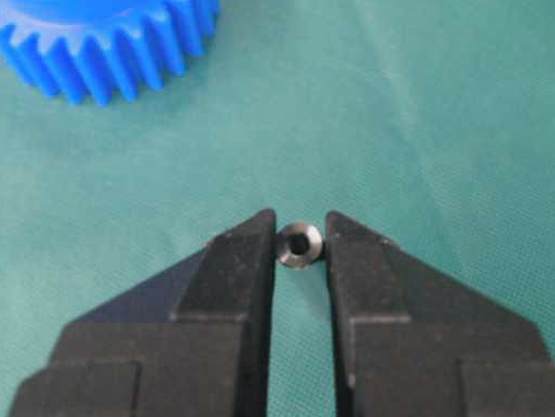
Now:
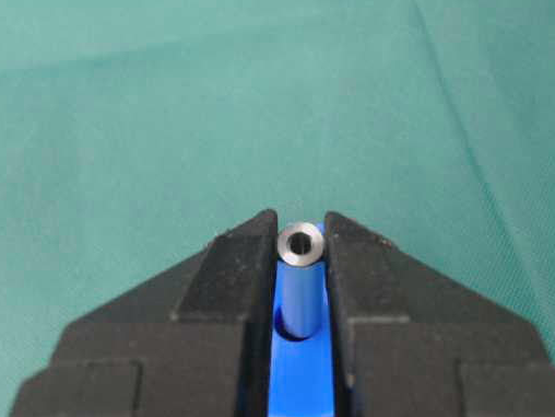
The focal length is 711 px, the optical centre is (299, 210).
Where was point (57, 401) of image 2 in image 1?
on the gripper
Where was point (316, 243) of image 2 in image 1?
moved
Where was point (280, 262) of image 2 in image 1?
moved
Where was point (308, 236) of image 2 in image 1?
moved
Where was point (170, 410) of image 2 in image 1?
on the gripper
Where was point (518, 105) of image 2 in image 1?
out of view
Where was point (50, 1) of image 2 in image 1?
out of view
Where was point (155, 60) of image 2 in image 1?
out of view
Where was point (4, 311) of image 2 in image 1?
out of view
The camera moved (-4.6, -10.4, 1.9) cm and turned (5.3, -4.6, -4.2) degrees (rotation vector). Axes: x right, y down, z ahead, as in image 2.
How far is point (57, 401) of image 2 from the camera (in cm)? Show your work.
Same point in image 1: it moves with the camera, so can't triangulate
Depth by eye ≈ 7.9 cm
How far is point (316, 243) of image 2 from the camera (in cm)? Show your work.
Same point in image 1: it moved, so can't triangulate
Depth by eye ≈ 14.2 cm
